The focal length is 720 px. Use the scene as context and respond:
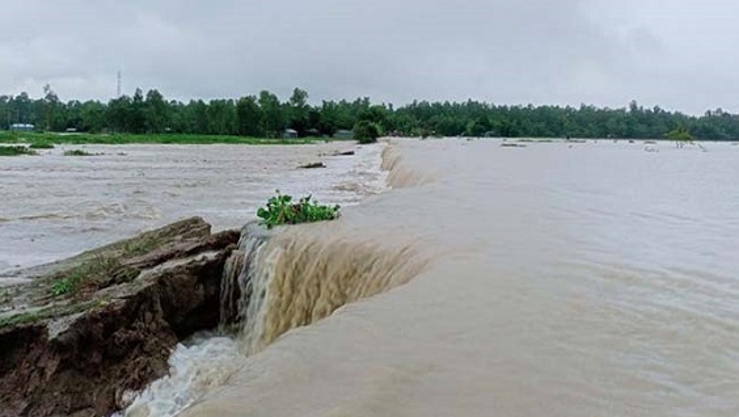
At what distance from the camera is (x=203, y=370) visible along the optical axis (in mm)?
7939

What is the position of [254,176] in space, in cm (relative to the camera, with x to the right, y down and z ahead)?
(-582, -163, 3643)

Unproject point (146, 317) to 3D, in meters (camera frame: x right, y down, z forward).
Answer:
(-2.59, 1.27, 8.31)

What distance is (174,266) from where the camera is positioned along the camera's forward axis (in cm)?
931

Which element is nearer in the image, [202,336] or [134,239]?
[202,336]

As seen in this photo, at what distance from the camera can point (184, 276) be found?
30.4 ft

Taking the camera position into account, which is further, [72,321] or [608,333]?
[72,321]

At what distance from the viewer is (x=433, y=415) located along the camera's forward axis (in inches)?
160

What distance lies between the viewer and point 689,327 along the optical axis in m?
6.17

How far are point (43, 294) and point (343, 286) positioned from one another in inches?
150

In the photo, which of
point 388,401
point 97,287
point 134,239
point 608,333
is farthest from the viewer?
point 134,239

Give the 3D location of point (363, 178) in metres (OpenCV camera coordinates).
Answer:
(-0.26, -1.32, 32.01)

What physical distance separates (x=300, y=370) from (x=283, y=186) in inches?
964

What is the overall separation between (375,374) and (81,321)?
419 centimetres

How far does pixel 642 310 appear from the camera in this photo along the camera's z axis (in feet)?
21.7

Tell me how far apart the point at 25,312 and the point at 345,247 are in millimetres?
3749

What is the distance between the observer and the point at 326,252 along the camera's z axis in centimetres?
908

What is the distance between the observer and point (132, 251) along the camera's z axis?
36.1ft

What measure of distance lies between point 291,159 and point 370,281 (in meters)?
47.7

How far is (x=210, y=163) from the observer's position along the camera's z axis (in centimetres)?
4922

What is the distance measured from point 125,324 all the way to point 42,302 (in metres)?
1.40

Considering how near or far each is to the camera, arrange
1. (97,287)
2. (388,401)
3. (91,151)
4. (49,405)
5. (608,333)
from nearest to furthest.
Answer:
1. (388,401)
2. (608,333)
3. (49,405)
4. (97,287)
5. (91,151)

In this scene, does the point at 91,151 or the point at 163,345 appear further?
the point at 91,151
